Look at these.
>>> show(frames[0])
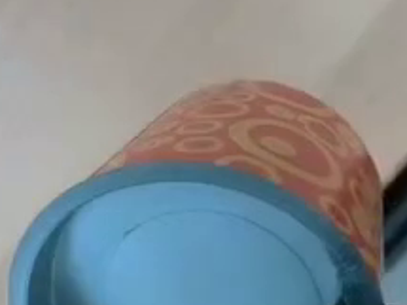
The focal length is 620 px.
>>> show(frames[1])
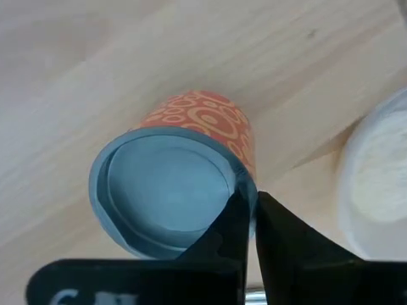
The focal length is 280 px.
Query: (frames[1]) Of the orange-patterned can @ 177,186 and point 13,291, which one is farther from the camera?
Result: point 13,291
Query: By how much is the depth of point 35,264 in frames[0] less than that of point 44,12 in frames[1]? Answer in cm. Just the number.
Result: 4.1
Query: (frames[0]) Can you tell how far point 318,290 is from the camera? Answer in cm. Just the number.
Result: 10.6
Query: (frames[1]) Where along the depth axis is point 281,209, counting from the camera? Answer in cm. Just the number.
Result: 8.7
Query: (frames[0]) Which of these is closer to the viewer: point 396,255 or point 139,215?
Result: point 139,215
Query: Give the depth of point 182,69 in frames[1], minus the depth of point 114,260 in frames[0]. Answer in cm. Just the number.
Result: 4.8
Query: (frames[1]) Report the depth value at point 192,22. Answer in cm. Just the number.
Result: 15.9
